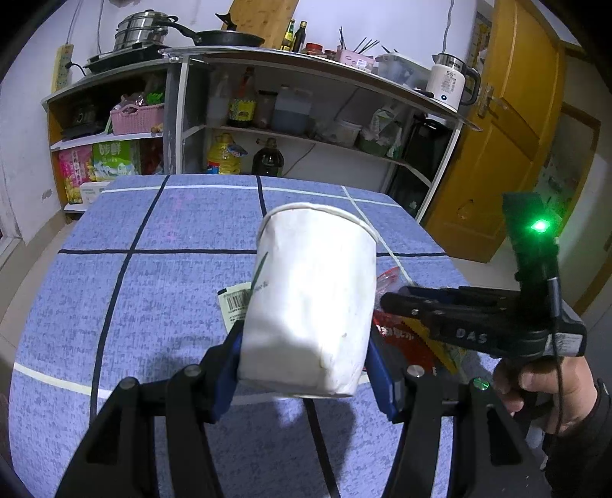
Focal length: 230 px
width of the white paper cup	2.0 in
line length the pink basket seen at [147, 116] to the white paper cup seen at [309, 313]	34.1 in
